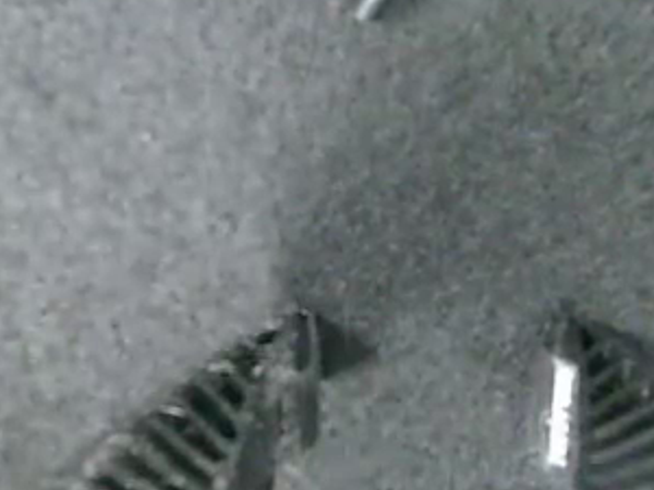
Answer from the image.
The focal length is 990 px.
Prompt: Give me the depth of the spot at pixel column 550, row 480. Reply in plain English.
Response: The depth is 130 mm.

Prompt: Estimate how far the spot at pixel column 550, row 480 lies from the spot at pixel column 97, row 16 in the physical scene. Reply in plain English.
Response: Roughly 81 mm.

Prompt: I'd like to know the distance between the spot at pixel column 642, row 471 and the spot at pixel column 175, row 336. Reply in plain English.
Response: Estimated: 58 mm.

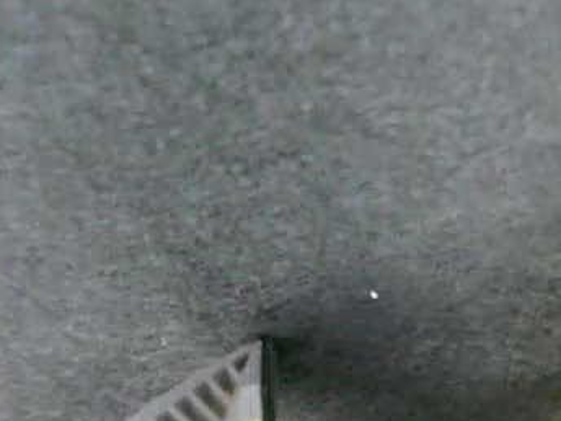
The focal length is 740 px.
Prompt: Give me the depth of the spot at pixel column 211, row 22. Reply in plain English.
Response: The depth is 154 mm.

Prompt: Estimate how far the spot at pixel column 356, row 317 lies from the spot at pixel column 511, row 163 in the physical scene. Reply in plain English.
Response: Roughly 59 mm.

Prompt: I'd like to know the distance between the spot at pixel column 242, row 243 and the spot at pixel column 494, row 320. Reply in plain English.
Response: Estimated: 68 mm.

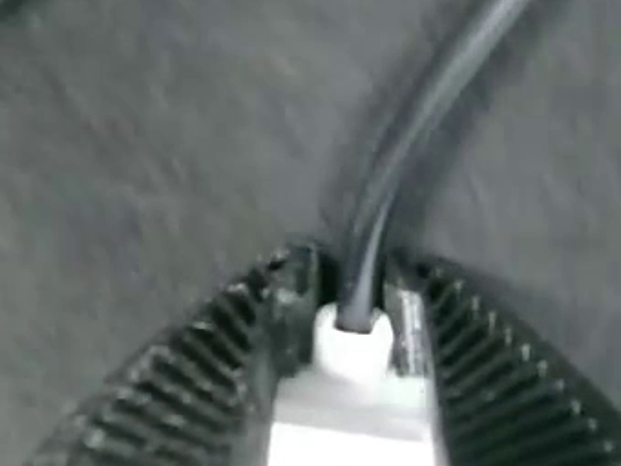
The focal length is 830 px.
Prompt: Give me the depth of the spot at pixel column 95, row 463. Reply in plain English.
Response: The depth is 90 mm.

Prompt: Estimate how far the spot at pixel column 95, row 463 lies from the spot at pixel column 161, row 315 in the physical scene. Reply in plain English.
Response: Roughly 52 mm.

Prompt: I'd like to know the distance between the spot at pixel column 344, row 97 and the spot at pixel column 150, row 242. Reply in plain English.
Response: Estimated: 41 mm.

